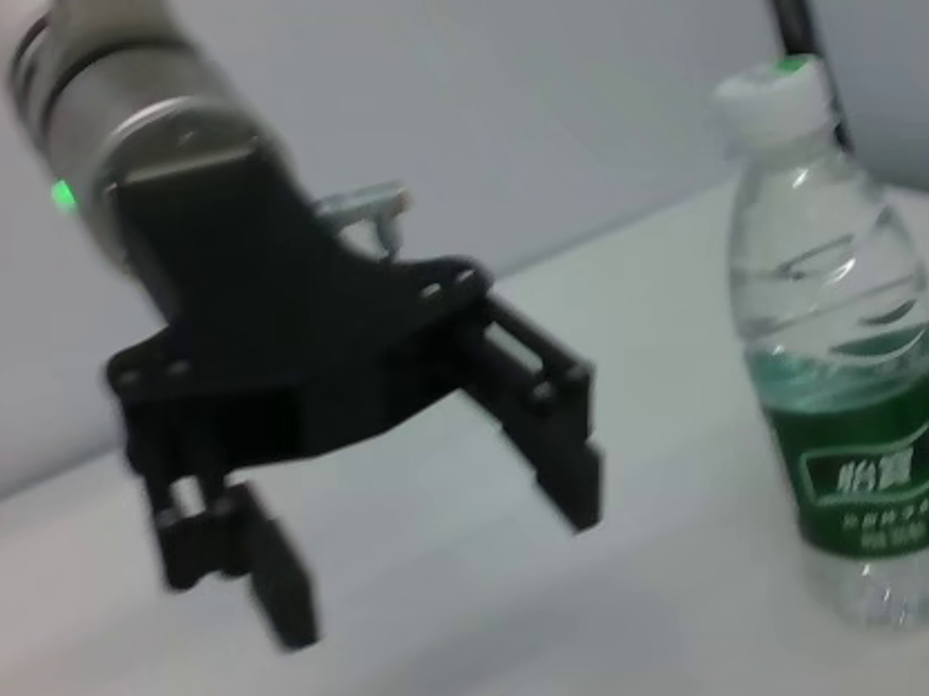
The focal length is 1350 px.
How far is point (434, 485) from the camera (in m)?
0.626
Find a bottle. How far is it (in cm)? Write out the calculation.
Position in the image: (831, 297)
Edge pixels: (770, 68), (917, 626)
Span in the image = sqrt((917 - 770)^2 + (626 - 68)^2) = 577 px
Physical span: about 17.9 cm
Distance = focal length * physical span / span in the image = 1350 * 17.9 / 577 = 41.9 cm
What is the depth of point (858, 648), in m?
0.424
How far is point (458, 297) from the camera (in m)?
0.349
